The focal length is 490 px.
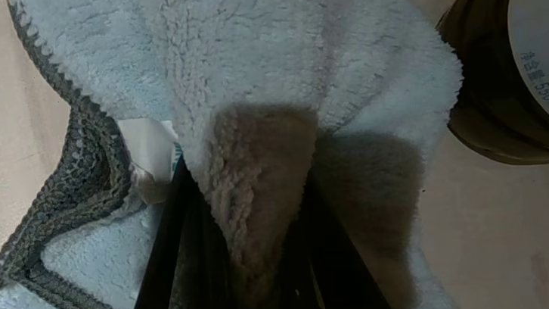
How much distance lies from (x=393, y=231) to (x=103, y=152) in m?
0.08

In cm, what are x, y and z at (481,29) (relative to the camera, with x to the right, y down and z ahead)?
(5.7, -3.5, 14.8)

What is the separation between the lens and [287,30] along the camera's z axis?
0.343 ft

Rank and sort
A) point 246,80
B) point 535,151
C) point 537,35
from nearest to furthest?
1. point 246,80
2. point 537,35
3. point 535,151

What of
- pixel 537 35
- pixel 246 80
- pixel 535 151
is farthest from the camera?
pixel 535 151

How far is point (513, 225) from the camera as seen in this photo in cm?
19.5

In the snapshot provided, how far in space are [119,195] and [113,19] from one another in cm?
4.4

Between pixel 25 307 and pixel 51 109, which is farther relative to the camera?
pixel 51 109

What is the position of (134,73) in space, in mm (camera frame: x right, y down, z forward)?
(-35, -20, 118)

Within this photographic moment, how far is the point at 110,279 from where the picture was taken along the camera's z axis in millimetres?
121

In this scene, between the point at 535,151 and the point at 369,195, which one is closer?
the point at 369,195

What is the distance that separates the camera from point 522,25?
0.437ft

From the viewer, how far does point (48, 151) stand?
14.6 cm

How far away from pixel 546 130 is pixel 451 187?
4.4 centimetres

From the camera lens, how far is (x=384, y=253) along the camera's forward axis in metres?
0.14

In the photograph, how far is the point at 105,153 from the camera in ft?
0.41

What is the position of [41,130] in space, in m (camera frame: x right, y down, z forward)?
(-0.074, -0.008, 0.147)

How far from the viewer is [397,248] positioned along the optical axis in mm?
139

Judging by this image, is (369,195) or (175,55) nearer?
(175,55)

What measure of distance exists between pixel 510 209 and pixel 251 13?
0.14 m

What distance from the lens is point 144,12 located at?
4.42 inches

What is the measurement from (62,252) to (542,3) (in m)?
0.13
